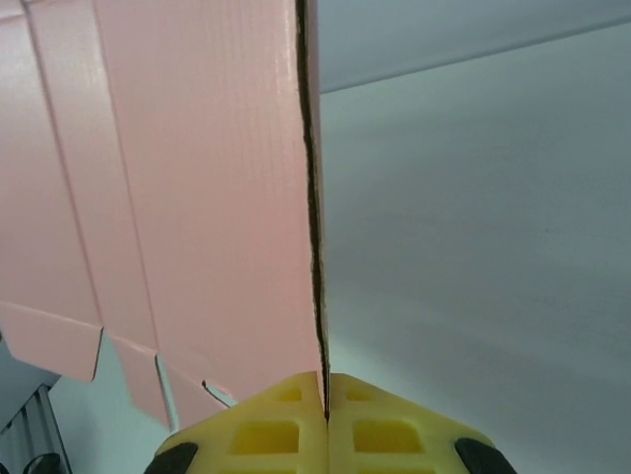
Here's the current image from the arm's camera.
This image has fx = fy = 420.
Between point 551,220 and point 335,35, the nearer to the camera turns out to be point 551,220.
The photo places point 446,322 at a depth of 327 millimeters.
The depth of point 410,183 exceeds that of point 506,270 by 134 millimeters.
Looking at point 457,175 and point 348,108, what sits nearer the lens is point 457,175.
